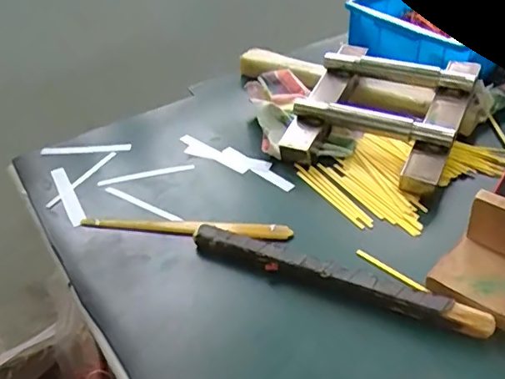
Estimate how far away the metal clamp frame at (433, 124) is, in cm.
62.3
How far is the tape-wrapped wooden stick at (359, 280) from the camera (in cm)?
46.2
